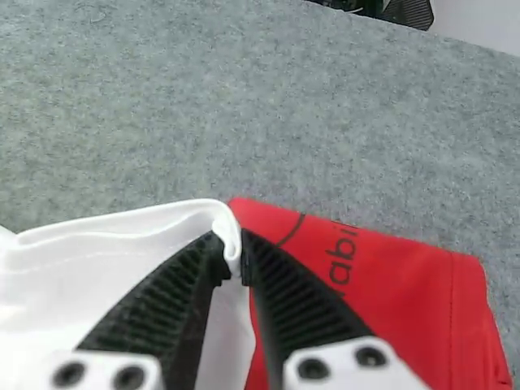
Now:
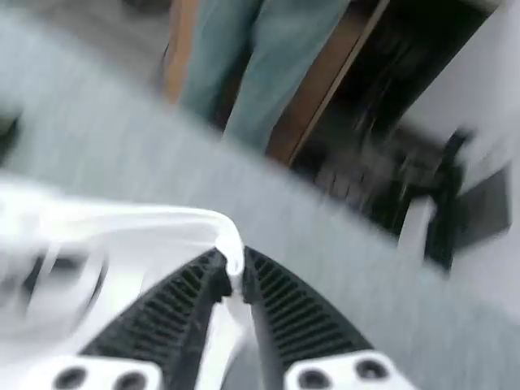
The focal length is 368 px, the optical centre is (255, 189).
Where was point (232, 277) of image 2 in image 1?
moved
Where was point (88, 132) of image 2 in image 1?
out of view
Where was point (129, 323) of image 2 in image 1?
on the gripper
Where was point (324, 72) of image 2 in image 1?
out of view
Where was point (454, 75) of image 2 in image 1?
out of view
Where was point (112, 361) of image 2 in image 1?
on the gripper
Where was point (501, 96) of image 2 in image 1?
out of view
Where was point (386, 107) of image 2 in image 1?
out of view
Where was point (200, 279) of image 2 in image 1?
on the gripper
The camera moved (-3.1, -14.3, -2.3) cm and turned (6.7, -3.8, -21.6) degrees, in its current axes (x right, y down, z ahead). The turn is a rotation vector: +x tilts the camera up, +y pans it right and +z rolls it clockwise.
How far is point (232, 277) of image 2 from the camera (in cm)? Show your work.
Same point in image 1: it moved, so can't triangulate
Estimated depth ≈ 12.2 cm
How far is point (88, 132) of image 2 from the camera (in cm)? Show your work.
Same point in image 1: out of view, so can't triangulate
Estimated depth ≈ 33.5 cm
